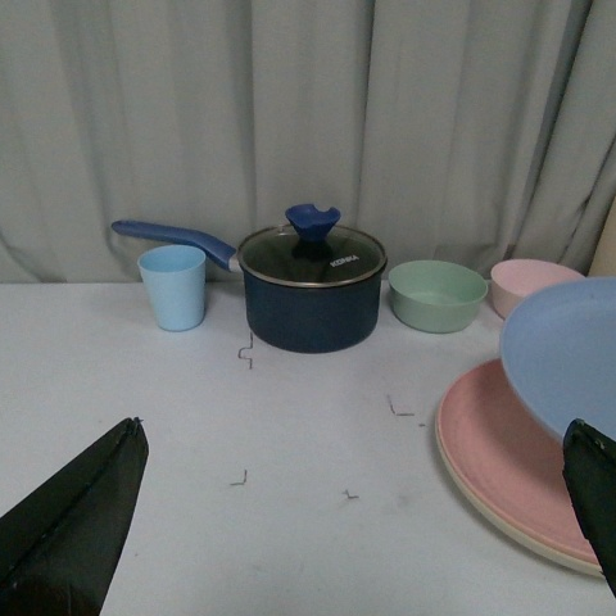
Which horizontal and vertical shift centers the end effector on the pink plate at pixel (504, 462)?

16.4 centimeters right and 24.8 centimeters down.

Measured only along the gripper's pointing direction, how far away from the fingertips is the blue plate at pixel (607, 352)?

27.3 centimeters.

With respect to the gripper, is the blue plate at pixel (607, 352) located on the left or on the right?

Right.

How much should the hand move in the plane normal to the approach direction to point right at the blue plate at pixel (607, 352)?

25.0 centimeters right and 16.9 centimeters down.

